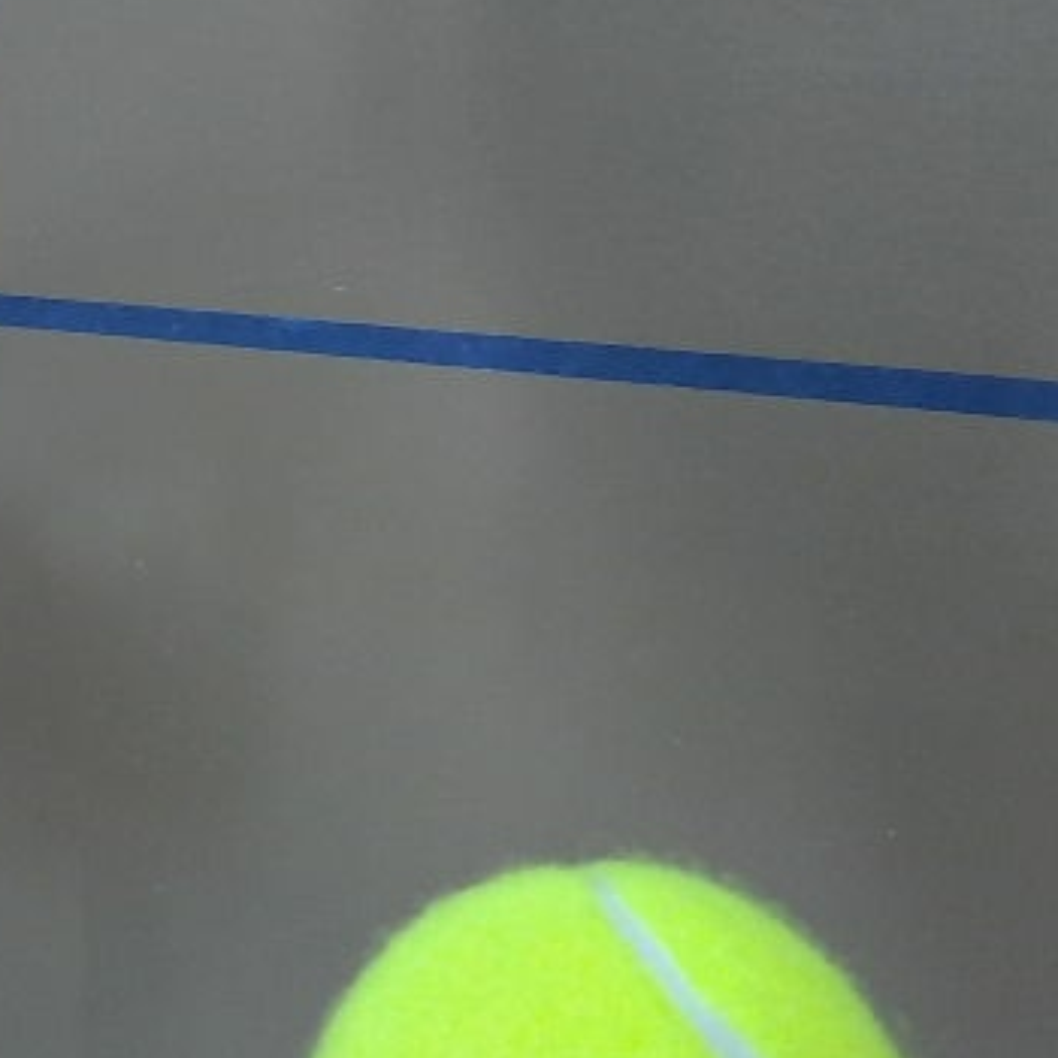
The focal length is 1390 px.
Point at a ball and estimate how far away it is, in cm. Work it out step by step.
Pixel: (590, 1011)
Edges: (334, 1011), (869, 1011)
Apparent span = 869 - 334 = 535 px
Real span: about 5.3 cm
Distance from the camera = focal length * real span / apparent span = 1390 * 5.3 / 535 = 13.8 cm
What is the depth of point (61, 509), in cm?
44.0
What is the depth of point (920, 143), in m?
0.354
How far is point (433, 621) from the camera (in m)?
0.401
